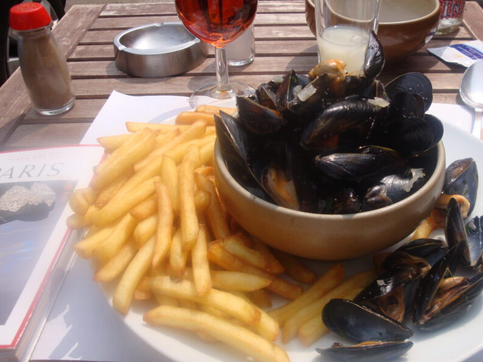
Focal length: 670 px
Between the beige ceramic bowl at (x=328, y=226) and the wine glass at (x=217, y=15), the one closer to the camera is the beige ceramic bowl.
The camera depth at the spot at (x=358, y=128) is 46 centimetres.
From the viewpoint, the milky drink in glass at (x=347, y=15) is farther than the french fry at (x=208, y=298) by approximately 26 centimetres.
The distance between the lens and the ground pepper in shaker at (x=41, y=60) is 62 centimetres.
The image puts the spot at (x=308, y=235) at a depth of 42 centimetres.
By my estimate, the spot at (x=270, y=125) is 45 centimetres from the camera.
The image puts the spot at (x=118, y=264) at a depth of 43 centimetres.
